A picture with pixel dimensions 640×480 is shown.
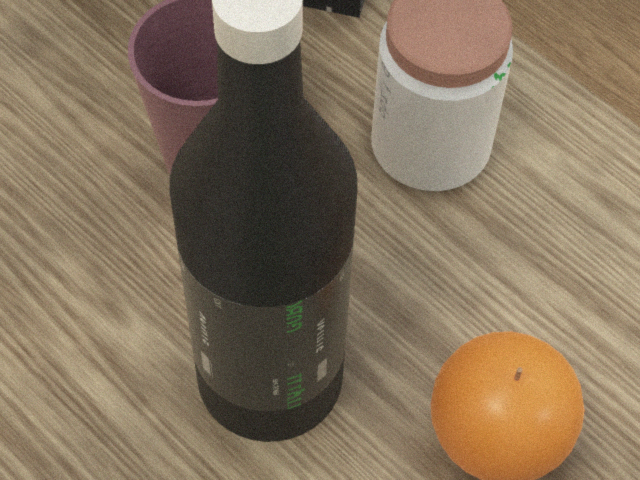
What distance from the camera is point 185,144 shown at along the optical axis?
1.791ft

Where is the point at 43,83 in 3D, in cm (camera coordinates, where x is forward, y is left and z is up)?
(80.3, 16.2, 9.2)

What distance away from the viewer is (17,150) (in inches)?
30.68

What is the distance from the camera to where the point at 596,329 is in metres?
0.729

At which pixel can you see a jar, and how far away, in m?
(440,89), 0.688 m

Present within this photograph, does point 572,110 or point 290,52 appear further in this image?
point 572,110

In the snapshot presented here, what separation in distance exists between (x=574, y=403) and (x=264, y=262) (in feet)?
0.639

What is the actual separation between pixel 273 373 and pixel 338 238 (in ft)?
0.335

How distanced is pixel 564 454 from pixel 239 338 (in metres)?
0.172

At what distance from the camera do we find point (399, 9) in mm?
692

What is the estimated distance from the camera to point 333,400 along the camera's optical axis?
695 mm

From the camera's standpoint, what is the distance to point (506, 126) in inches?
31.24

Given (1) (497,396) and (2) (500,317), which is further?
(2) (500,317)

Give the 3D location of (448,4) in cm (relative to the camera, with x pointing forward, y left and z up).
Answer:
(69.4, -6.5, 11.9)

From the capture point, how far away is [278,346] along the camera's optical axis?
0.598 metres

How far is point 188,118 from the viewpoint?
2.257ft

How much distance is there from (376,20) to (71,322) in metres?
0.264

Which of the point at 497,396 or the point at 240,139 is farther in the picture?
the point at 497,396
